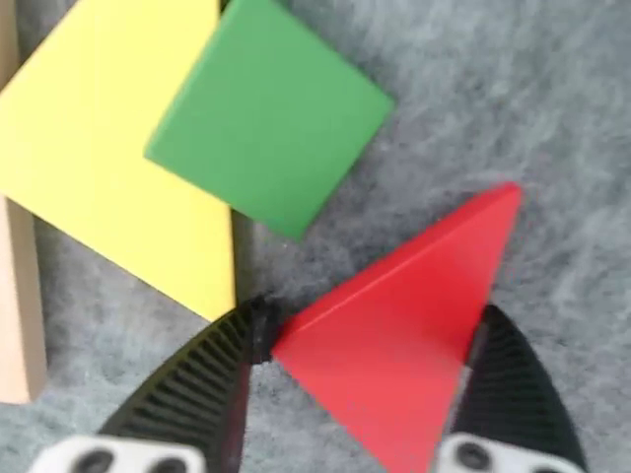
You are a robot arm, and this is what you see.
Can you measure the surface at [7, 400] to the surface at [214, 139] (mm)? -> 95 mm.
Where in the image can you see the green square? -> [271, 112]
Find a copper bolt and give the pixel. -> I don't see a copper bolt.
how far away is the red triangle at [394, 297] from the camera in this shot
(in mm) -> 102 mm.
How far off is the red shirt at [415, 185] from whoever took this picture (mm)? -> This photo doesn't show any red shirt.
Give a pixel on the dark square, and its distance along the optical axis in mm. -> There isn't a dark square in this view.
